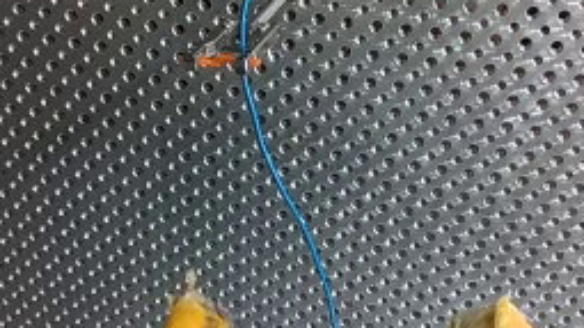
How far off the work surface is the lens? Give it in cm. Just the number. 46.8
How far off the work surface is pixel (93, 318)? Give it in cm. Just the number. 0.0
